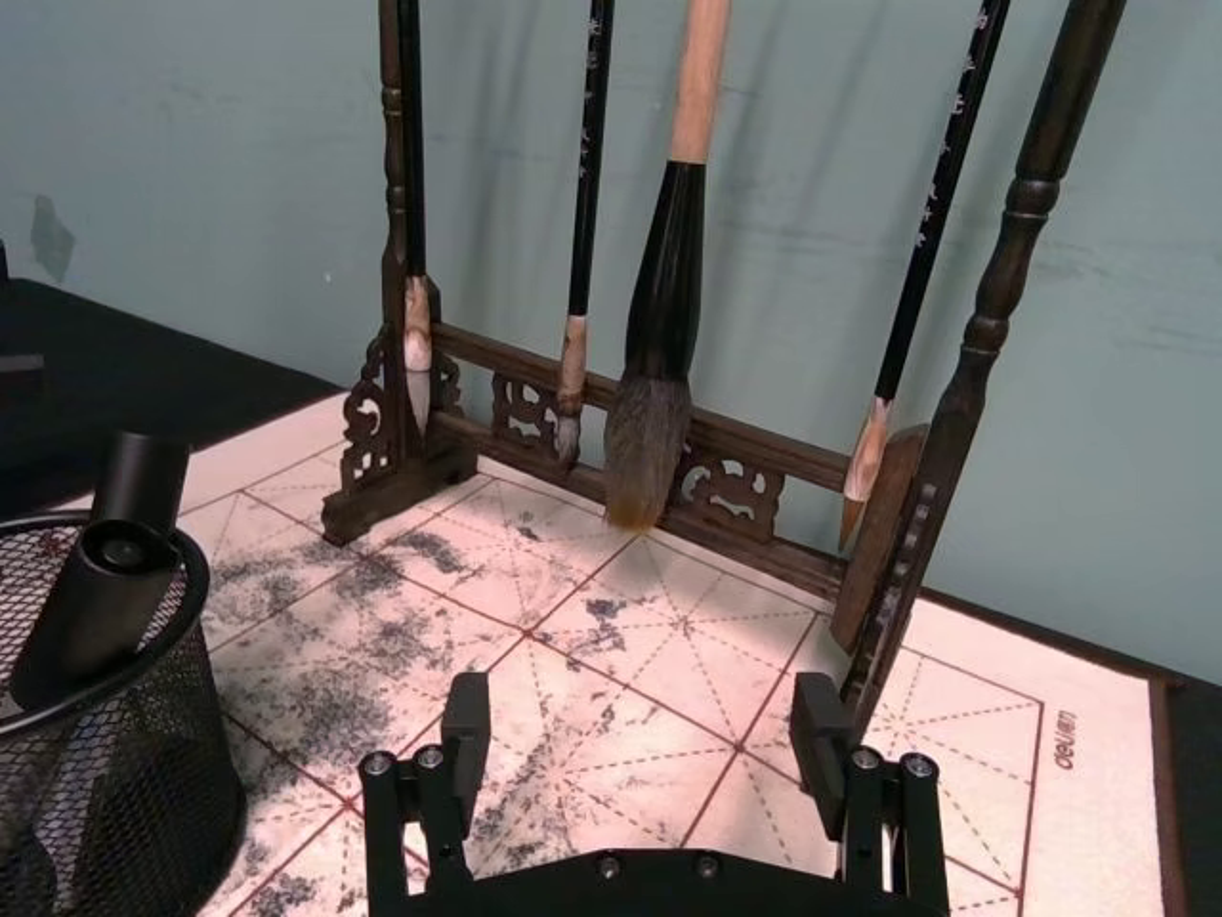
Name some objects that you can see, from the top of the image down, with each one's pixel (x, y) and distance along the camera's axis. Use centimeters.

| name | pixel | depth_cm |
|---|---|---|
| calligraphy brush | [598, 50] | 25.1 |
| calligraphy brush | [419, 289] | 33.1 |
| calligraphy brush | [648, 419] | 27.7 |
| calligraphy brush | [863, 469] | 25.3 |
| wooden brush stand | [732, 476] | 30.0 |
| black cylindrical object | [142, 482] | 20.2 |
| black cylindrical object | [113, 579] | 16.2 |
| white calligraphy practice mat | [642, 686] | 30.7 |
| black mesh pen holder | [123, 795] | 18.6 |

